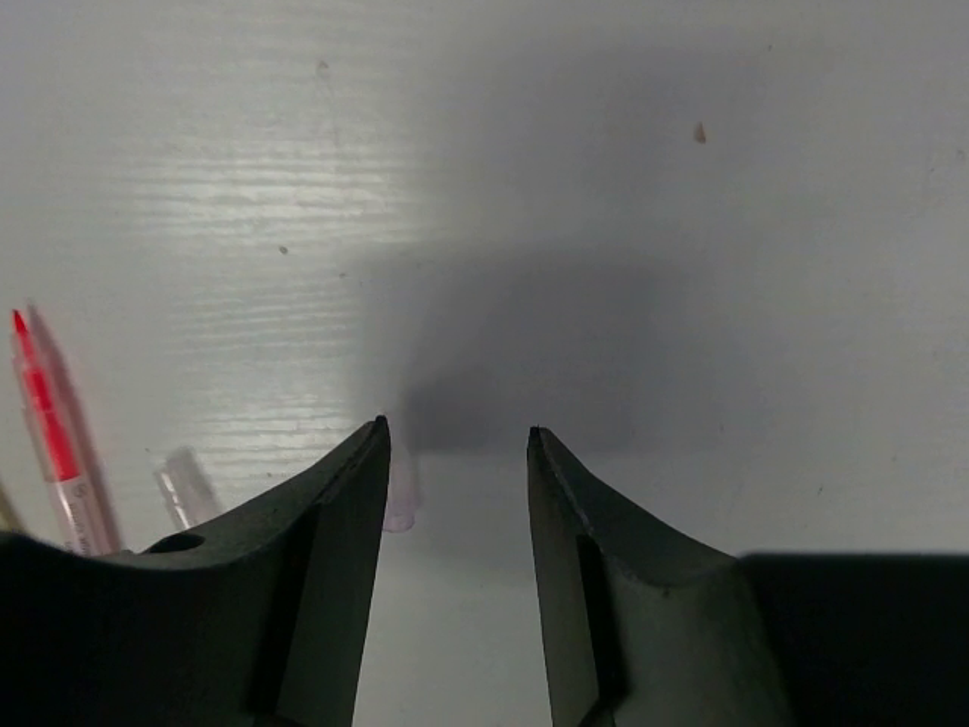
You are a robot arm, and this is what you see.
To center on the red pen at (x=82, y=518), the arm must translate left.
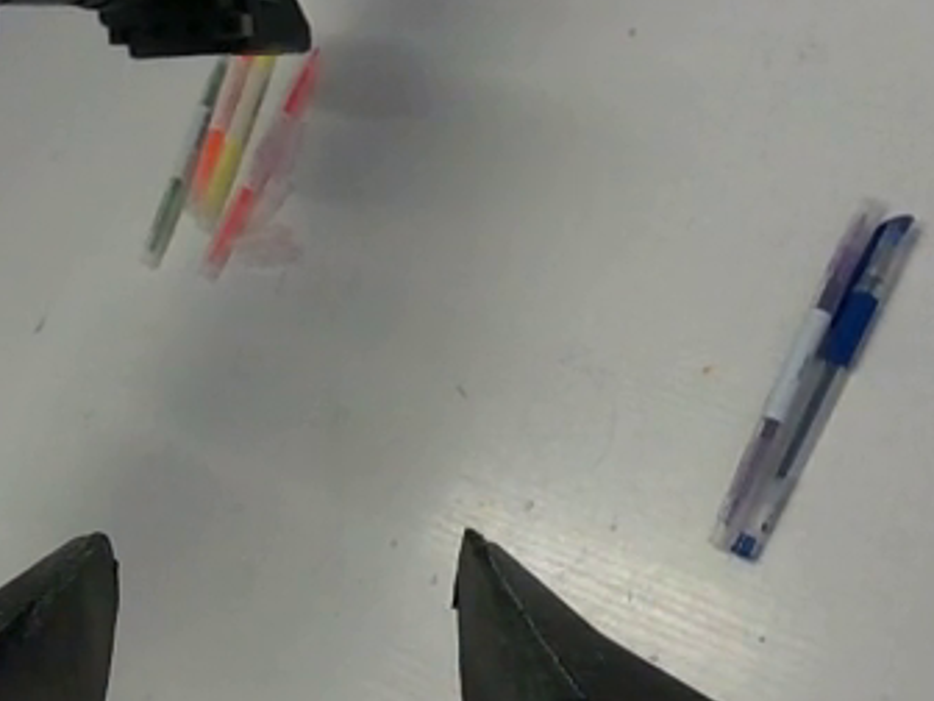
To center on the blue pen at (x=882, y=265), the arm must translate right.
